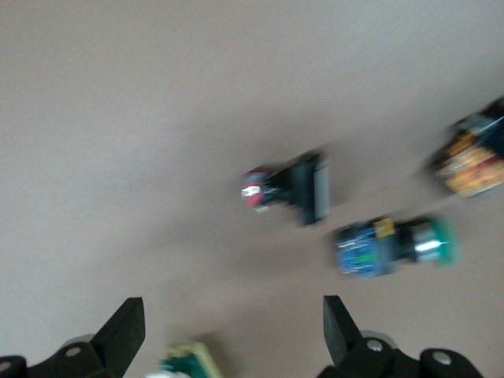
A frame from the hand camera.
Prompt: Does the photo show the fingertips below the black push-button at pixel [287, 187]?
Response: Yep.

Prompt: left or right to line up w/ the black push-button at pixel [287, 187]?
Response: Right.

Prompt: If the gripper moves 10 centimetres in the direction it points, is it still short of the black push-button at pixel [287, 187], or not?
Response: Nope.

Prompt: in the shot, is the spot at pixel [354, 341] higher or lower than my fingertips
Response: Lower.

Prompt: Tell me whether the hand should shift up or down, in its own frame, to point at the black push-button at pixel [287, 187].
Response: Up.

